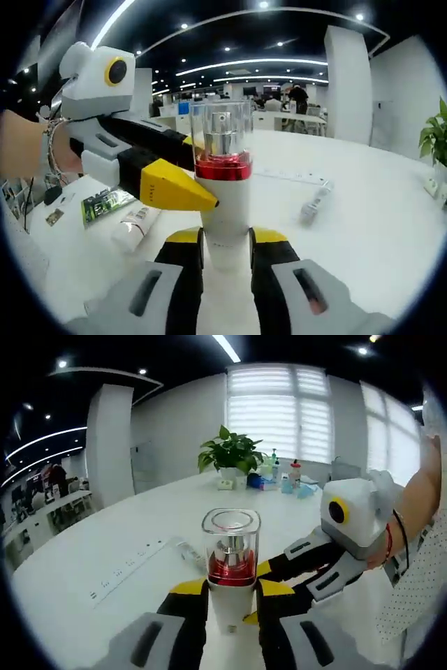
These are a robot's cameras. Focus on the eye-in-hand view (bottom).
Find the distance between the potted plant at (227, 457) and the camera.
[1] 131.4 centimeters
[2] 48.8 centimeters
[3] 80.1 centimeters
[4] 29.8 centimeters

[3]

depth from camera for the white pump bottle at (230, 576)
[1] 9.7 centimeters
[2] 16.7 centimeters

[1]

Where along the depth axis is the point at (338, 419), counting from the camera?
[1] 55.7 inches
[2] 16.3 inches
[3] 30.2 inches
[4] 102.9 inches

[1]

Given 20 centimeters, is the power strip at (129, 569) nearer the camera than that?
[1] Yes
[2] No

[2]

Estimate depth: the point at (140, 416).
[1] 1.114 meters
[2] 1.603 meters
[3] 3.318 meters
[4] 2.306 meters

[4]

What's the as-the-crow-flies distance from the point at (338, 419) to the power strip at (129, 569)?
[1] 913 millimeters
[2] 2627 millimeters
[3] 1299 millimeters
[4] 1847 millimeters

[2]

